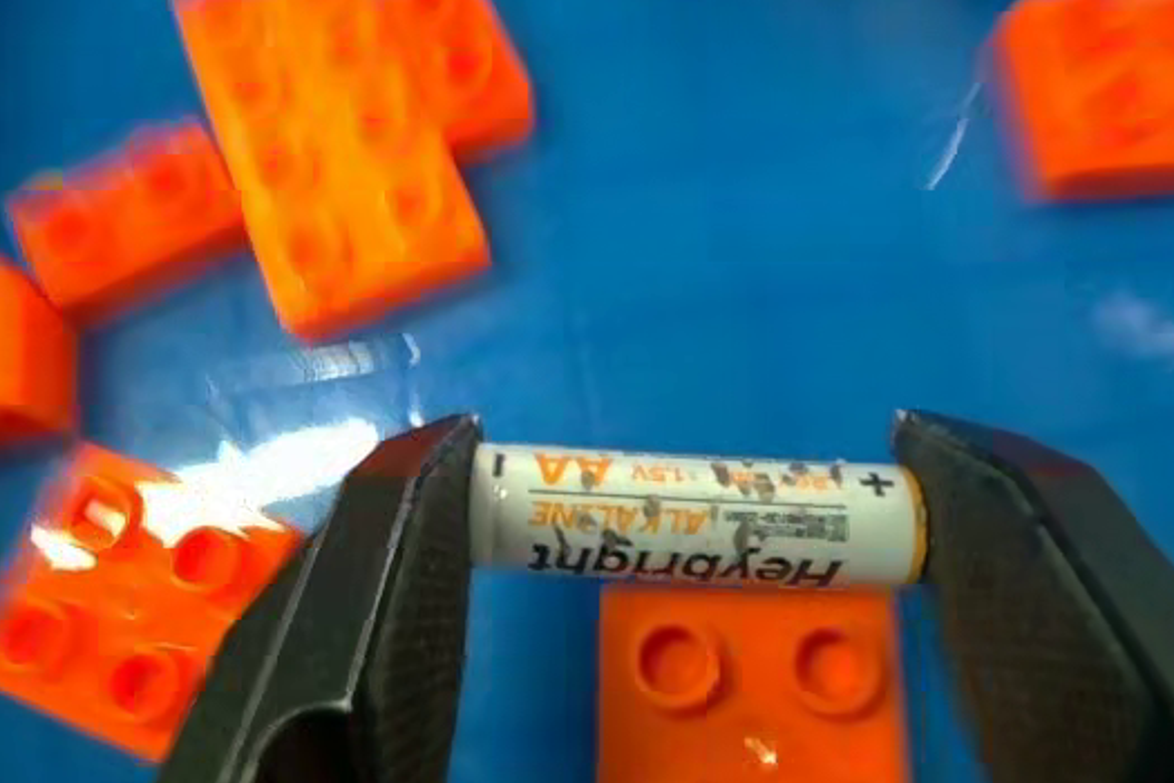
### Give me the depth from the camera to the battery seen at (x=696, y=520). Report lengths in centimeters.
Approximately 9.3cm

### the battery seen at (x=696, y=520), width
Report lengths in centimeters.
Approximately 1.3cm

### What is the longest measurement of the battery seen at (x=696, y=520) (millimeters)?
Approximately 49mm

